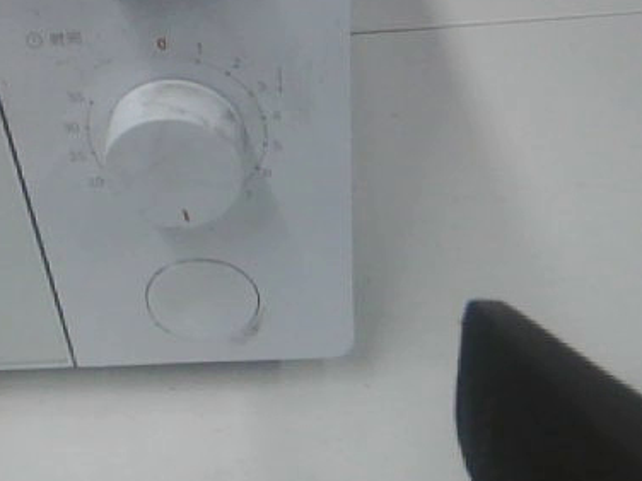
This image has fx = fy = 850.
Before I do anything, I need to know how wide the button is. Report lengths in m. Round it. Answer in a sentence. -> In reality, the button is 0.04 m wide.
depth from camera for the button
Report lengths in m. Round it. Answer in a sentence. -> The button is at a depth of 0.27 m.
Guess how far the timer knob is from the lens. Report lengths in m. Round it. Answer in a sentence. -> Measured from the camera, the timer knob is 0.21 m away.
